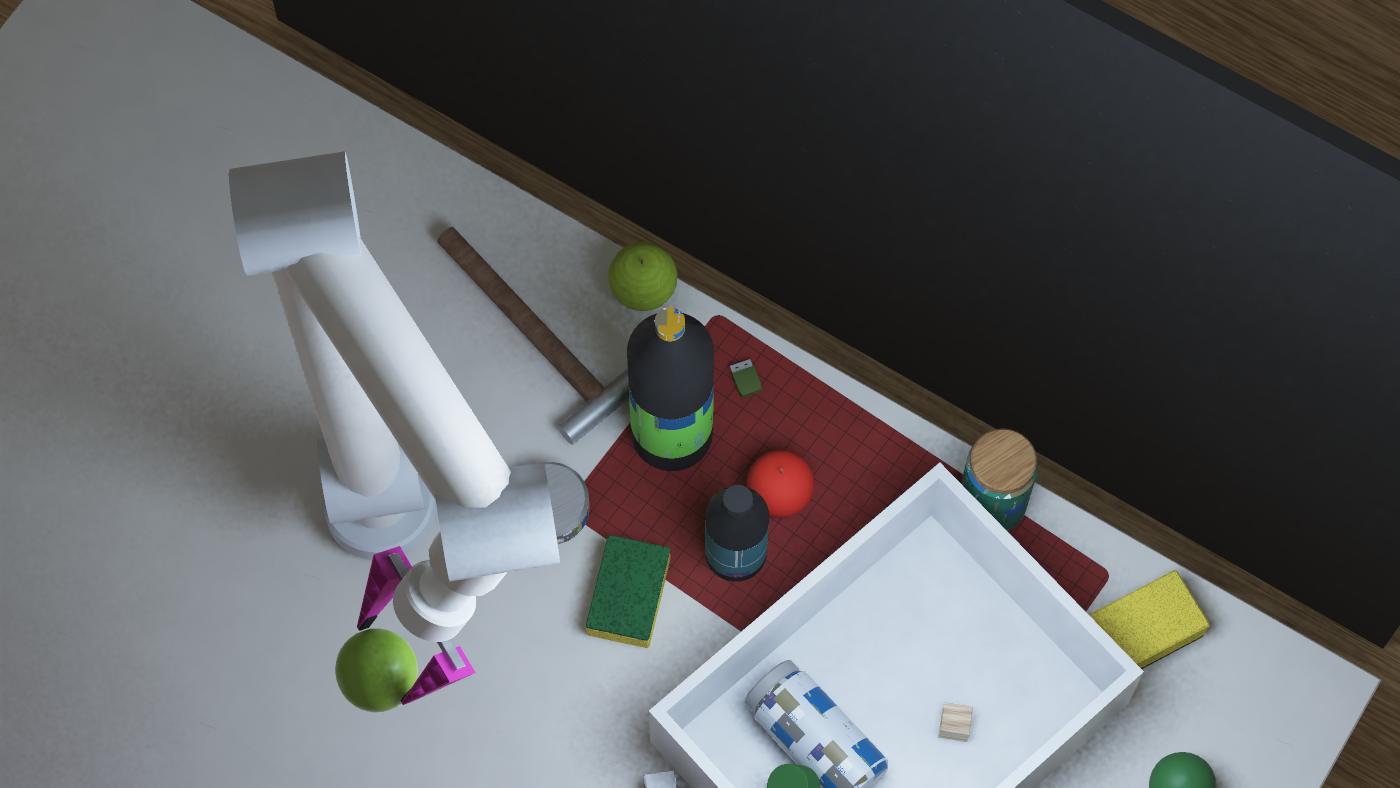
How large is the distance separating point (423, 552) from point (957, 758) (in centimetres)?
60.4

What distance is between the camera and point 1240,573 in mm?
3983

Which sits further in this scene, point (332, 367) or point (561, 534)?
point (561, 534)

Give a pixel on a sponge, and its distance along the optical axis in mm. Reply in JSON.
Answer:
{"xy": [1153, 620], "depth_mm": 3229}

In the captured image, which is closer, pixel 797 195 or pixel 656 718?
pixel 656 718

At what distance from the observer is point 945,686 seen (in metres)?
3.24

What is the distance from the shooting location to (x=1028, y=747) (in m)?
3.22

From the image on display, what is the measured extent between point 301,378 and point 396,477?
0.836 ft

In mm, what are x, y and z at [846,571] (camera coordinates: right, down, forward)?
(152, 184, 3219)

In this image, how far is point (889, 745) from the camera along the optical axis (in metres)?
3.22

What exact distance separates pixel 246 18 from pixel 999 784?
1.76 meters

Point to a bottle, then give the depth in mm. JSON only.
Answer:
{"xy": [736, 533], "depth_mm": 3165}

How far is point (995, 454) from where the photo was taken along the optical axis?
10.478 ft

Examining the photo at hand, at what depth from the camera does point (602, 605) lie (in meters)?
3.24

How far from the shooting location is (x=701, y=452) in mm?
3316

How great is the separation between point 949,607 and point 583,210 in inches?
43.17

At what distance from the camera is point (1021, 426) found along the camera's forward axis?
399.9cm

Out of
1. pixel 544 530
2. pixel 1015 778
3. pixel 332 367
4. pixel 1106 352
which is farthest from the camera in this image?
pixel 1106 352

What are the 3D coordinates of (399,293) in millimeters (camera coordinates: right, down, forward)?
(-330, -110, 3407)
